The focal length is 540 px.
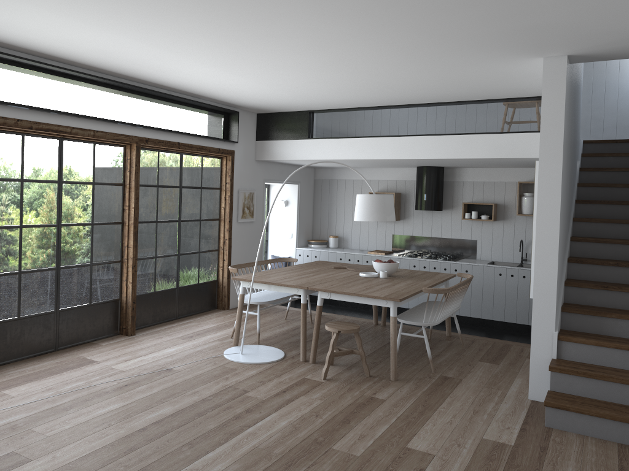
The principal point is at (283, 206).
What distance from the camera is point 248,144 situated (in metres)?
7.93

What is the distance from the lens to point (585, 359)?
4.34 m

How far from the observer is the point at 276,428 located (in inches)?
150

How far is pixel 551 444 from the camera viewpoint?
3690 mm

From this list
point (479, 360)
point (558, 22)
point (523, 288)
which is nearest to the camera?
point (558, 22)

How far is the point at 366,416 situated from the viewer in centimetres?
408

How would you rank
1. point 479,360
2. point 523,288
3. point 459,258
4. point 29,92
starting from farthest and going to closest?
point 459,258 > point 523,288 > point 479,360 > point 29,92

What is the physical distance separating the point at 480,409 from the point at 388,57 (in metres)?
2.97

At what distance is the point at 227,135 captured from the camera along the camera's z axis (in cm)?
768

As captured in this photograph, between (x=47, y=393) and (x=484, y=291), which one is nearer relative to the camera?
(x=47, y=393)

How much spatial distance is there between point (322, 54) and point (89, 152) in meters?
2.71

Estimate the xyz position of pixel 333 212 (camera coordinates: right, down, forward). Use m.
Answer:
(0.89, 0.11, 9.52)

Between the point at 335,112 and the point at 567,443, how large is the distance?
4.94m

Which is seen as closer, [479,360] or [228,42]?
[228,42]

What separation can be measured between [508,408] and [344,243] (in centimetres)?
525

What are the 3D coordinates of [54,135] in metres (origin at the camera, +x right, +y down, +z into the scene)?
(-2.22, -0.69, 5.26)

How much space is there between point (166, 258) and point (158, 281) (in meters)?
0.31

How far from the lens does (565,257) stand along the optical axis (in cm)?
510

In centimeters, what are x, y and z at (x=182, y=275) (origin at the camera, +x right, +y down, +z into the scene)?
(-131, 89, 702)

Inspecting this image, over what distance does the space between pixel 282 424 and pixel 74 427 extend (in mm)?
1441

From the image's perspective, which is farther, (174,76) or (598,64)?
(598,64)

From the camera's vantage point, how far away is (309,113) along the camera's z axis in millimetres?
7635

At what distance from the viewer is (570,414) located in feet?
12.8
